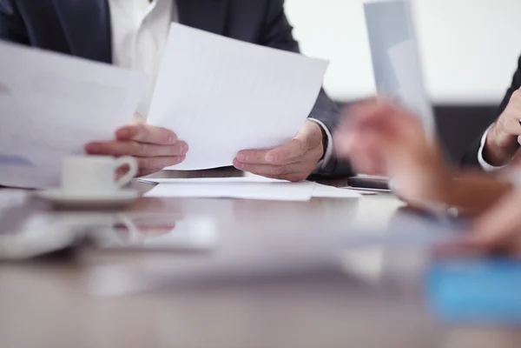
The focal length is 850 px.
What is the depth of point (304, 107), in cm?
131.9
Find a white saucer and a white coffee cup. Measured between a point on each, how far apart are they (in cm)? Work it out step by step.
White saucer: pixel (89, 198), depth ≈ 106.7 cm
White coffee cup: pixel (95, 174), depth ≈ 113.2 cm
Offset across the image ≈ 3.1 cm
Depth offset = 113.2 - 106.7 = 6.5 cm
Straight-line distance = sqrt(offset across the image^2 + depth offset^2) = sqrt(3.1^2 + 6.5^2) = 7.2 cm
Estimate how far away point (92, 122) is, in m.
1.217
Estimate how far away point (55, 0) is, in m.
1.682
